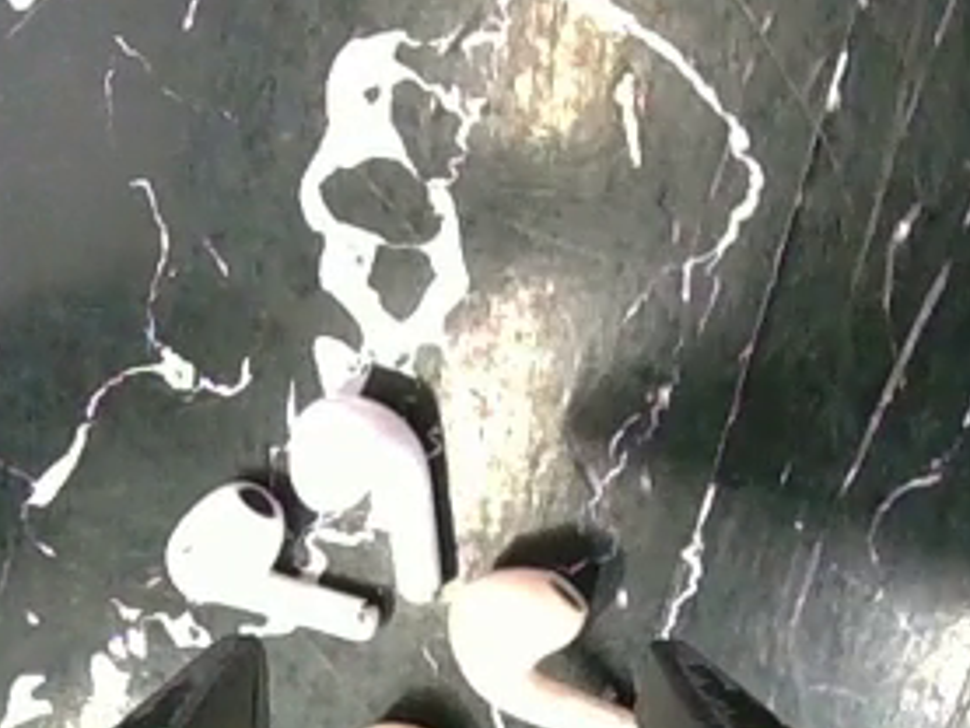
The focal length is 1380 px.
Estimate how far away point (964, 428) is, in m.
0.161
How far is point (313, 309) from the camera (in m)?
0.191
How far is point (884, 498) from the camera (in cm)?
16.8
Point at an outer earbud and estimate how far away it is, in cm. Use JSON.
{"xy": [355, 453], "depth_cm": 18.7}
